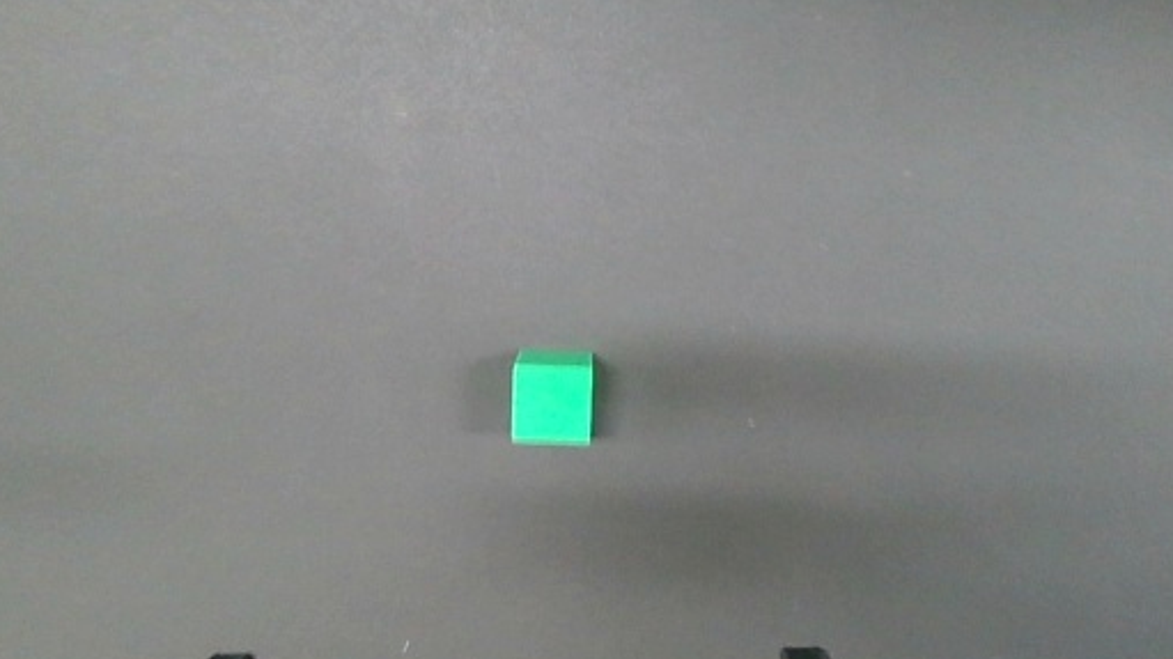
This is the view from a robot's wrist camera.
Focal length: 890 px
- check: width of the green cube < 6 cm?
- yes
